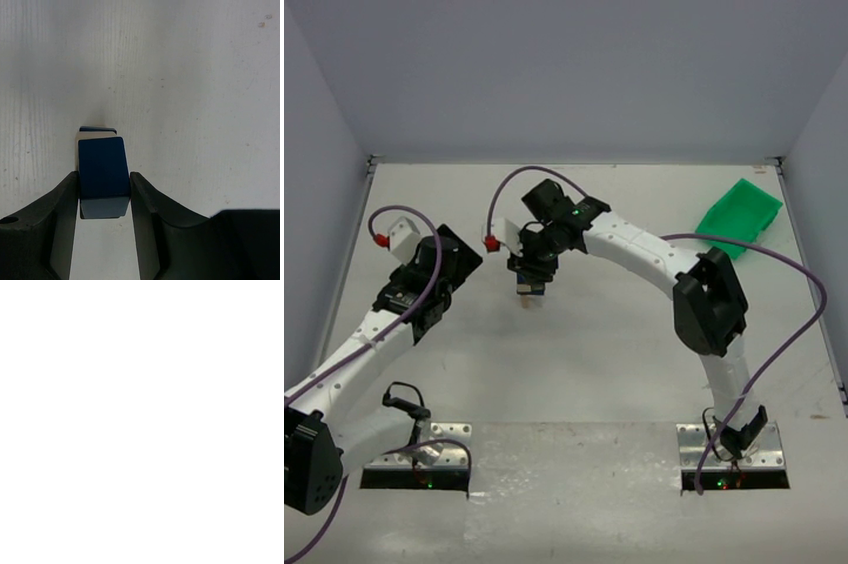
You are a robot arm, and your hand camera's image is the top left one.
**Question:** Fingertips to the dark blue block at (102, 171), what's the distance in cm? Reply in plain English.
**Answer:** Distance from the fingertips to the dark blue block at (102, 171): 1.4 cm.

